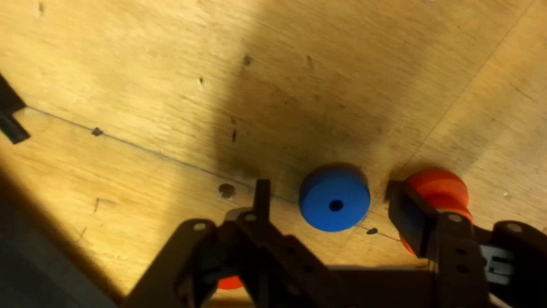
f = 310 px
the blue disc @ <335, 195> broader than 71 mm no
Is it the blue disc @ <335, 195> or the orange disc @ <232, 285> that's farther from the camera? orange disc
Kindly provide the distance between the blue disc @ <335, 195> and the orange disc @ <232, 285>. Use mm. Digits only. 88
